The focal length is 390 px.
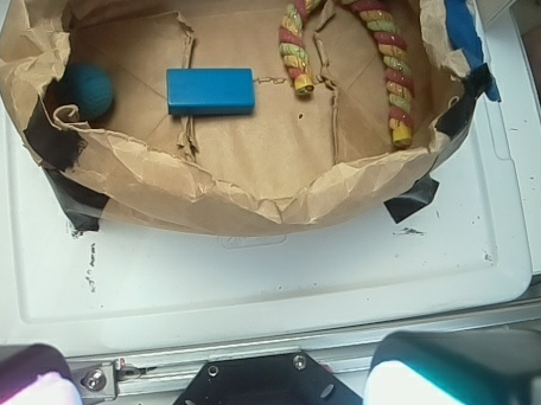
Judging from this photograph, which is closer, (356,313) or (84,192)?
(84,192)

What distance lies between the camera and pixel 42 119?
0.539 ft

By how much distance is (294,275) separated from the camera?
292mm

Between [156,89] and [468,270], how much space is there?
0.273 meters

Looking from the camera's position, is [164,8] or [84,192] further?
[164,8]

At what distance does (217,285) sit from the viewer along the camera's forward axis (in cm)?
28.5

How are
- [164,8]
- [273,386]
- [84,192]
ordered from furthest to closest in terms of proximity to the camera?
[164,8] → [273,386] → [84,192]

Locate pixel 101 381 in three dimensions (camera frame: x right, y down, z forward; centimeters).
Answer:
(-12.0, 13.0, 25.9)

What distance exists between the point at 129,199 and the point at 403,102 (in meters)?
0.217

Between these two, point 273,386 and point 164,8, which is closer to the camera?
point 273,386

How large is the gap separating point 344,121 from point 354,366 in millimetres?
178

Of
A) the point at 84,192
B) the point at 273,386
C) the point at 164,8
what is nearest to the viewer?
the point at 84,192

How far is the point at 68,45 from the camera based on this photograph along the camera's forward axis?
0.651 feet

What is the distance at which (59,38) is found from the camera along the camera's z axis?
0.198 metres

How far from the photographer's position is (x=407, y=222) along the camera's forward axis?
307 millimetres

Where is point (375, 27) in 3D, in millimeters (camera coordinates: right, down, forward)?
(80, -133, 313)

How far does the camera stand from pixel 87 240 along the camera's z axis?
0.282 metres

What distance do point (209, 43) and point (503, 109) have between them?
24.3cm

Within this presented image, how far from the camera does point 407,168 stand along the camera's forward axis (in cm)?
18.6

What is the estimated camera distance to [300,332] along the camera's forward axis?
28.8cm

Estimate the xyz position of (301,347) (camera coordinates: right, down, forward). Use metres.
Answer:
(0.024, 0.105, 0.282)

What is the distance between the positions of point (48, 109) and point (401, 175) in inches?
6.54

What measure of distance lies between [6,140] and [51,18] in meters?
0.138
